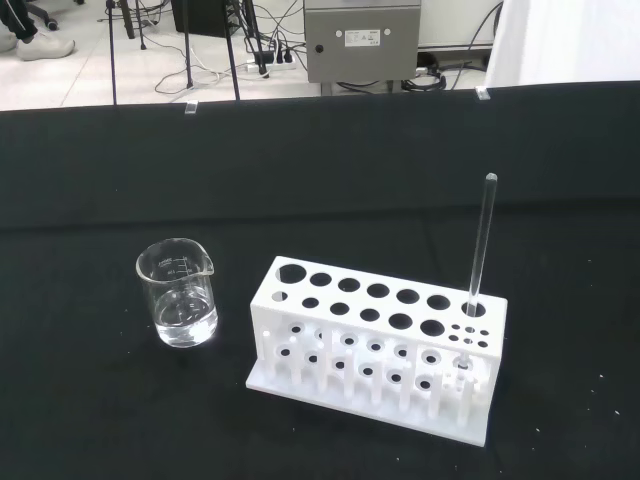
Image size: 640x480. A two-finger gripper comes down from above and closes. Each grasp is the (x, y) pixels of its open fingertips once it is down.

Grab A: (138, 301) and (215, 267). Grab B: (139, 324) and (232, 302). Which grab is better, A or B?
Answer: A

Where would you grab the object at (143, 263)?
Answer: [[132, 291], [221, 268]]

